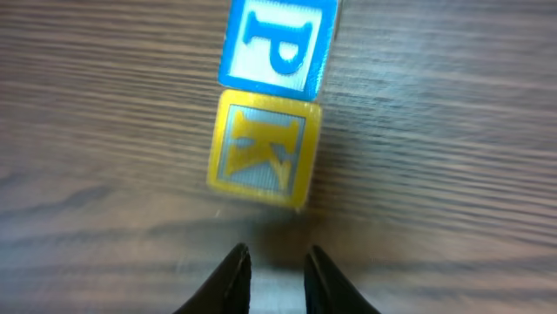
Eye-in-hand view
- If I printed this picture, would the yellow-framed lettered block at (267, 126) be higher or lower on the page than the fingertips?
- The yellow-framed lettered block at (267, 126) is higher in the picture.
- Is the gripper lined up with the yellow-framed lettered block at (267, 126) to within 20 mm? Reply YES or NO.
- NO.
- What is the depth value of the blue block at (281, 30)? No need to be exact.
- It's about 79 mm away.
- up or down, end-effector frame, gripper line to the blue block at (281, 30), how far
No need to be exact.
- About 70 mm up.
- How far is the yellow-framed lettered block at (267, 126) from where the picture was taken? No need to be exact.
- 82 mm or so.
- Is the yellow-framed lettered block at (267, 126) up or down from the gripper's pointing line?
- You'd move up.
